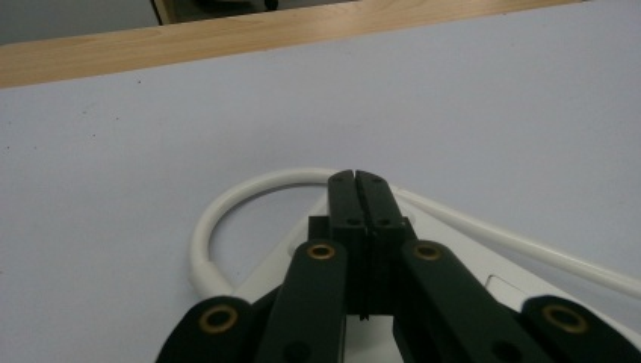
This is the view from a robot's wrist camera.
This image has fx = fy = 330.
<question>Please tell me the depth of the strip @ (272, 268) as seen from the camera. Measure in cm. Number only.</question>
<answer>8.8</answer>
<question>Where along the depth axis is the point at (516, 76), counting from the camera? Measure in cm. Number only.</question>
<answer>21.7</answer>
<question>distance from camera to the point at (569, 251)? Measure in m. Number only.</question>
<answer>0.139</answer>
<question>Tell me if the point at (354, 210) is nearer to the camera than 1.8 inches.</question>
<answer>no</answer>
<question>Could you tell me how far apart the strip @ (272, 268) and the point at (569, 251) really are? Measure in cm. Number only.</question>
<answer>13.0</answer>
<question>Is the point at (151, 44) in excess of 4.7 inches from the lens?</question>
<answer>yes</answer>
